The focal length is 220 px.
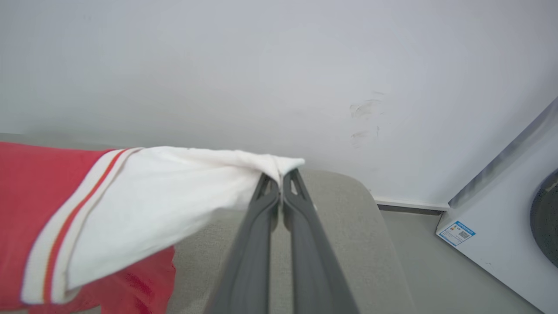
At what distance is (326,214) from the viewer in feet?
1.459

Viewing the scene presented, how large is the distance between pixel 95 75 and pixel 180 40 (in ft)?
0.904

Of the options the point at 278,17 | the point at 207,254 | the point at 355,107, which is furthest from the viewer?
the point at 355,107

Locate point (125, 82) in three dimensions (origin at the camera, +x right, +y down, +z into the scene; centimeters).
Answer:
(-41.8, -20.1, 57.5)

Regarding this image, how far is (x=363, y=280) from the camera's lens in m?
0.360

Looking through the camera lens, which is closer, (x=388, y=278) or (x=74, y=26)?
(x=388, y=278)

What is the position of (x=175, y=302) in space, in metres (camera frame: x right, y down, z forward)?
(-0.143, 0.207, 0.290)

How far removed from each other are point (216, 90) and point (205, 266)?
0.441 metres

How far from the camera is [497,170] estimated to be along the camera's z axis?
71.0 cm

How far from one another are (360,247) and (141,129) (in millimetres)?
702

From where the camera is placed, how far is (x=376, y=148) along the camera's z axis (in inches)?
27.91

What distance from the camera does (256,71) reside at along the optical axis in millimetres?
552

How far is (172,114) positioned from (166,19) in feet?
0.831

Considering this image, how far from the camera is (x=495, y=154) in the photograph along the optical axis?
2.356ft

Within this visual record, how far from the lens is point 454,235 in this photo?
2.570 feet

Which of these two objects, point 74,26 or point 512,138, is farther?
point 512,138

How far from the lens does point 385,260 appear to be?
0.402 meters

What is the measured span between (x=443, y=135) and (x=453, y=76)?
19.9 cm

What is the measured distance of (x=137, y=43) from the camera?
0.511 m

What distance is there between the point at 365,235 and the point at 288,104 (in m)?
0.388

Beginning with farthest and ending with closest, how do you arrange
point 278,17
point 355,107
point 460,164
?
point 460,164 → point 355,107 → point 278,17

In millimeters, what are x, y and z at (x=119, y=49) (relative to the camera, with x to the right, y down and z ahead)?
(-396, -266, 519)

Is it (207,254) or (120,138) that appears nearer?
(207,254)
